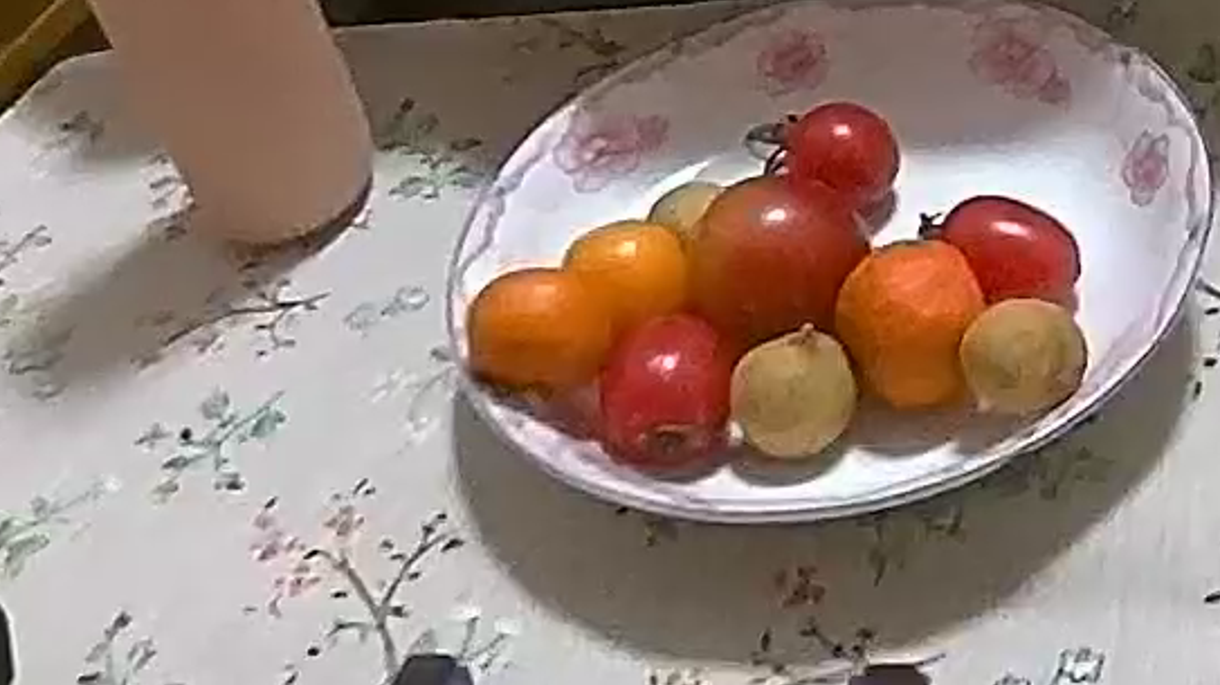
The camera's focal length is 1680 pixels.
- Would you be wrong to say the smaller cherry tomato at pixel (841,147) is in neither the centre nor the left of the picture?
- No
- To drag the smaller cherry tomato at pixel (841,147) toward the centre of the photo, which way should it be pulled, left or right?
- Left
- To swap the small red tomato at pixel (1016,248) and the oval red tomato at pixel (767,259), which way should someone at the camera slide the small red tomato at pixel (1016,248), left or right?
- Left
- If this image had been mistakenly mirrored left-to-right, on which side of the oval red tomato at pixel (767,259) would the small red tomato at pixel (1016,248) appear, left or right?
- Left
